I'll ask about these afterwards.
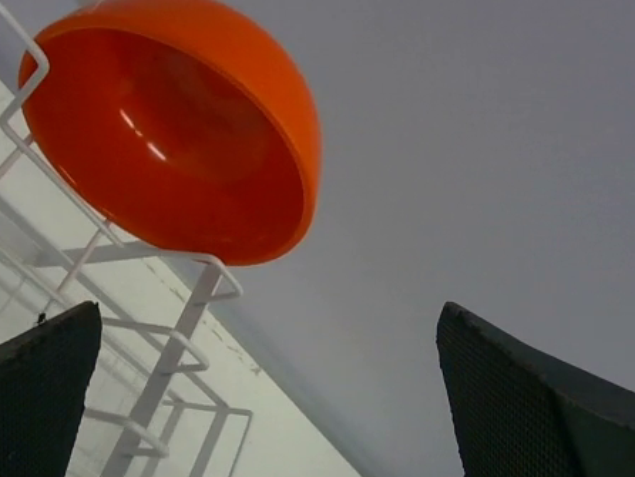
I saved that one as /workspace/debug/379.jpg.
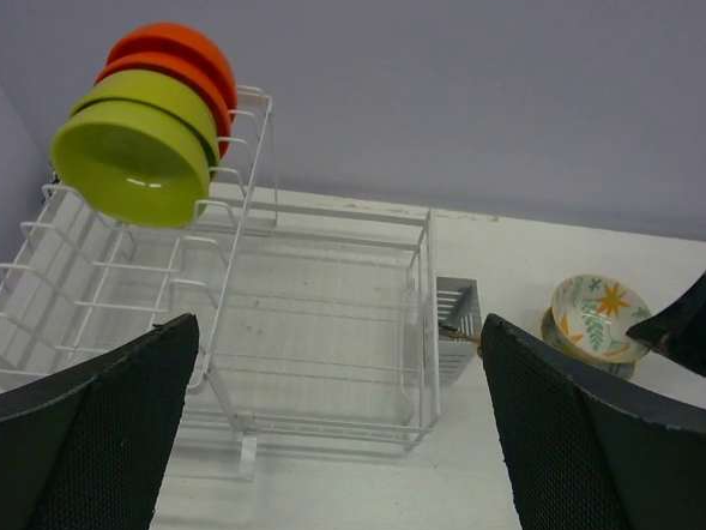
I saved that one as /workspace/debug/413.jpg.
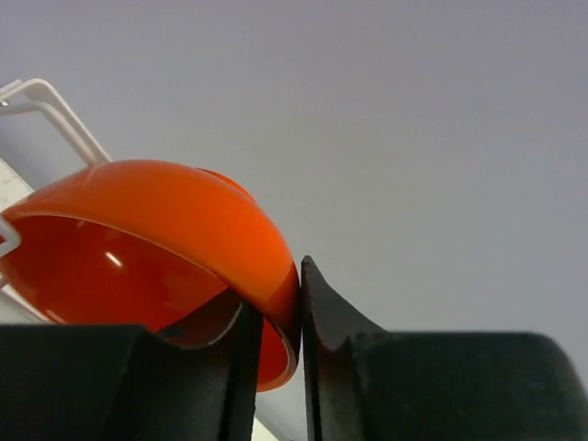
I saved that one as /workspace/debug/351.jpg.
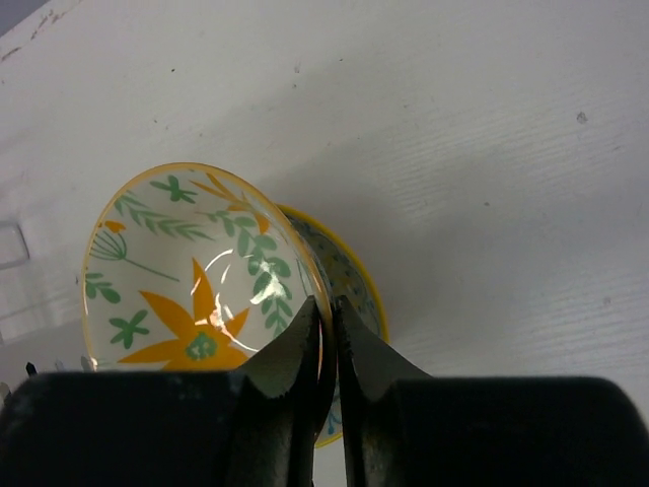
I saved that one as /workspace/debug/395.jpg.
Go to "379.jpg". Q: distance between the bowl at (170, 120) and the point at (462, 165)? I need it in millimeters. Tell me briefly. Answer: About 223 mm apart.
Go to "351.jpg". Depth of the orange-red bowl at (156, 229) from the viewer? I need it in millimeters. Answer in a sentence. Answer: I'd say 89 mm.
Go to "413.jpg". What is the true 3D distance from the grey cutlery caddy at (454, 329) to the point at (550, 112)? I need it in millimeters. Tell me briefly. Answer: Best guess: 321 mm.
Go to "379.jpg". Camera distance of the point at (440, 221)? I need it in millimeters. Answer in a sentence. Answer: I'd estimate 424 mm.
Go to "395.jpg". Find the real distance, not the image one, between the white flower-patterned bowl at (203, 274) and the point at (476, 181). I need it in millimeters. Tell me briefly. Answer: Best guess: 140 mm.
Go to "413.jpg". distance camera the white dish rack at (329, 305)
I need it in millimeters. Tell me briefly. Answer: Estimated at 629 mm.
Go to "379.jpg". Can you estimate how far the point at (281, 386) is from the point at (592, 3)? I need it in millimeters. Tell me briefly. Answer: About 553 mm, straight-line.
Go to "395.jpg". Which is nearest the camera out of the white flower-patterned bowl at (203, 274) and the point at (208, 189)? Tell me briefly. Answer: the point at (208, 189)
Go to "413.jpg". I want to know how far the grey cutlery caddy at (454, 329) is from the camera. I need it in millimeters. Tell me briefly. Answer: Depth: 513 mm.
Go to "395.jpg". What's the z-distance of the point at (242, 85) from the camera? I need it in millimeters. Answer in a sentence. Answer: That's 225 mm.
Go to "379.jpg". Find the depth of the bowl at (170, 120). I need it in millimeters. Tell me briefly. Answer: Maybe 219 mm.
